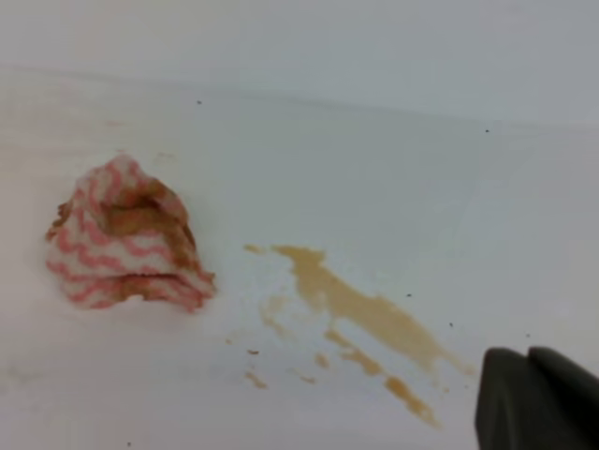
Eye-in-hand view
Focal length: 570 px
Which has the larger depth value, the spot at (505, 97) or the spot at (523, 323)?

spot at (505, 97)

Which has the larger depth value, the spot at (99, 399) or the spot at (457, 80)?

spot at (457, 80)

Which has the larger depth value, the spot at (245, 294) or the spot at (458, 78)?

spot at (458, 78)

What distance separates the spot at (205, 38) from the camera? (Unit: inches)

21.2

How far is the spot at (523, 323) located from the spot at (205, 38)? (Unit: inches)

14.7

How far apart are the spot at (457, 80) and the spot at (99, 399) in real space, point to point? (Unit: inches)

17.5

